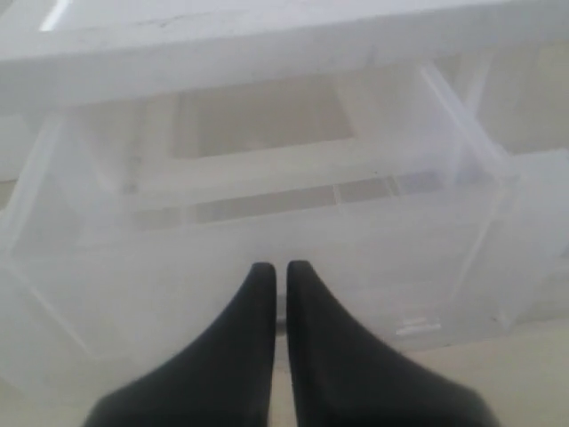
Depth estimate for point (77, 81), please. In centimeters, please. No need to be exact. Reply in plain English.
In camera coordinates, point (77, 81) has a depth of 15 cm.

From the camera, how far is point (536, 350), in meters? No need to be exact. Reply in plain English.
The distance between the lens and point (536, 350) is 0.31 m.

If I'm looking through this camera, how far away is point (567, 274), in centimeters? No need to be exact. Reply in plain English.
The range from the camera to point (567, 274) is 30 cm.

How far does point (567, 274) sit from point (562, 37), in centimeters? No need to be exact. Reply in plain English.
Point (562, 37) and point (567, 274) are 20 cm apart.

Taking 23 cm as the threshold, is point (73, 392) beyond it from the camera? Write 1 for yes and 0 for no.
1

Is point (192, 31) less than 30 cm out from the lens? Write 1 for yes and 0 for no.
1

